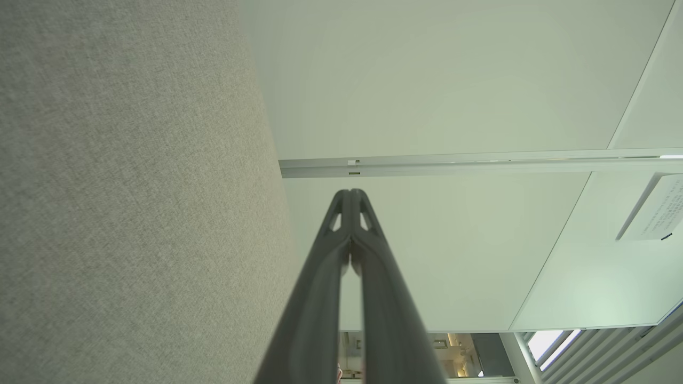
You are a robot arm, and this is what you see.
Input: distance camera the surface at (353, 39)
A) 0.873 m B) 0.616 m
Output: B
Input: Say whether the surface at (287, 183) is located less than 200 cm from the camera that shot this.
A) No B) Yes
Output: B
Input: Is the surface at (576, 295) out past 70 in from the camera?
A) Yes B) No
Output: B
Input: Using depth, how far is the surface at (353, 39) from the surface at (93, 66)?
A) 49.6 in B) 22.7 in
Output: B
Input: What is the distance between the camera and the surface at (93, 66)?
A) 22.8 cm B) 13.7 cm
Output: B
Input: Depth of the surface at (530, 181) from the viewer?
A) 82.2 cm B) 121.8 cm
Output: A
